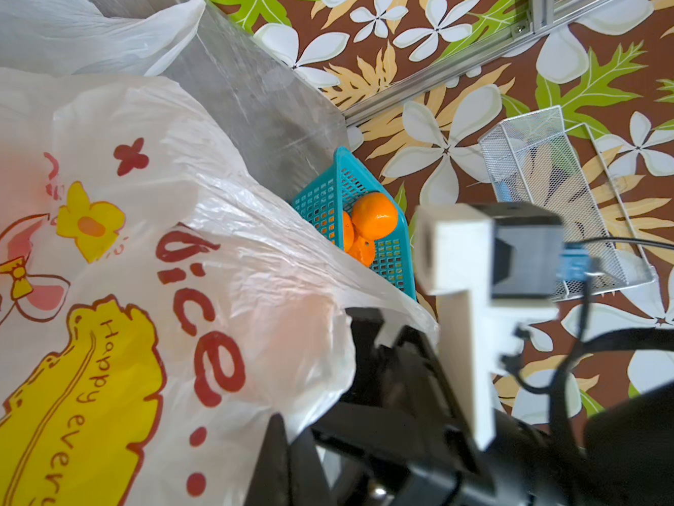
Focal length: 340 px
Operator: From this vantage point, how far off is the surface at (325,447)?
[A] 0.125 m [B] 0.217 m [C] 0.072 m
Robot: [A] 0.125 m
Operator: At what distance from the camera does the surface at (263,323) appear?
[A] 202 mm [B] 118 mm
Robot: [B] 118 mm
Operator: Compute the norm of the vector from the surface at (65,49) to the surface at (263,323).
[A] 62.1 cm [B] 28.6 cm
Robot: [B] 28.6 cm
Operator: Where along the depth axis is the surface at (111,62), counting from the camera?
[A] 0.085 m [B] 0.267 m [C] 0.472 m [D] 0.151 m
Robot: [B] 0.267 m
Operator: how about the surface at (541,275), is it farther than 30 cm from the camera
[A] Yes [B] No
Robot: [B] No
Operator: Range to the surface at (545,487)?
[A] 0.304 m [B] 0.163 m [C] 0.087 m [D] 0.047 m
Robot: [B] 0.163 m
